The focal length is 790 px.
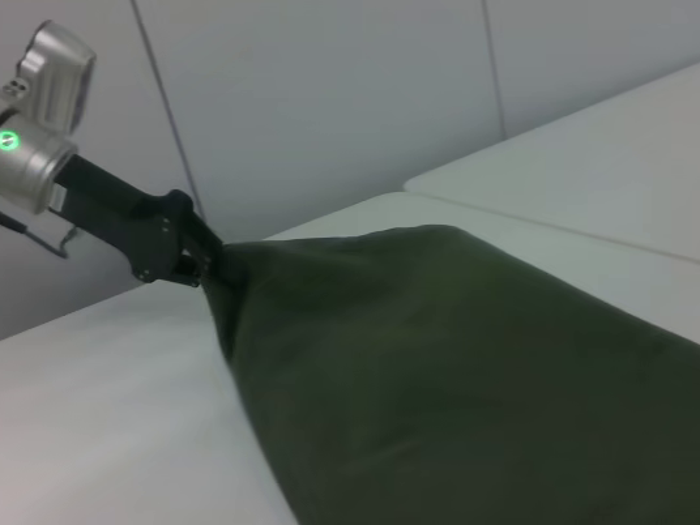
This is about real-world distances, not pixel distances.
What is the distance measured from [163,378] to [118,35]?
1.230 ft

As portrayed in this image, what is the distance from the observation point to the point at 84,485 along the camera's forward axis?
1.547 feet

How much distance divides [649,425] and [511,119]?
68.7 centimetres

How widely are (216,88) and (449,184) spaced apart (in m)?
0.271

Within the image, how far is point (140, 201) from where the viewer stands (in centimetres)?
57.2

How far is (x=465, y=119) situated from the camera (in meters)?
0.980

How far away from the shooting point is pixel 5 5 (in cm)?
73.1

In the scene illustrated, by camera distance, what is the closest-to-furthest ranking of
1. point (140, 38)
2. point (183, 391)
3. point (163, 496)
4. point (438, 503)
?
point (438, 503) < point (163, 496) < point (183, 391) < point (140, 38)

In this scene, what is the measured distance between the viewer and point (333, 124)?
2.951 ft

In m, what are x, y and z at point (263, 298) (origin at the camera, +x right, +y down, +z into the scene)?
(-0.066, 0.027, 0.595)

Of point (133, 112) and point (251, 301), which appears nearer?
point (251, 301)

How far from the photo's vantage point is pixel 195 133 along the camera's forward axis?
83.0 cm

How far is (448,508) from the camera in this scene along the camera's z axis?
0.360 meters

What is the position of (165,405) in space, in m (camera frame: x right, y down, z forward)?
(-0.126, 0.098, 0.542)

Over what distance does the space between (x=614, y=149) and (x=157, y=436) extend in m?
0.570

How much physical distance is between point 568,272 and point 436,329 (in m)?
0.135

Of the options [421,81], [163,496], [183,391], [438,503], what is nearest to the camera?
[438,503]

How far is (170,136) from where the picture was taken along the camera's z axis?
820 mm

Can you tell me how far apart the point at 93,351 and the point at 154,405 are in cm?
14.2

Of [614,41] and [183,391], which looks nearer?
[183,391]

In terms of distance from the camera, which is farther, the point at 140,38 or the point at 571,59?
the point at 571,59

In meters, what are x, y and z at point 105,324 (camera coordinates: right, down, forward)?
(-0.221, 0.056, 0.715)

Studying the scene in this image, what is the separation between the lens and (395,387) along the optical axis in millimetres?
455
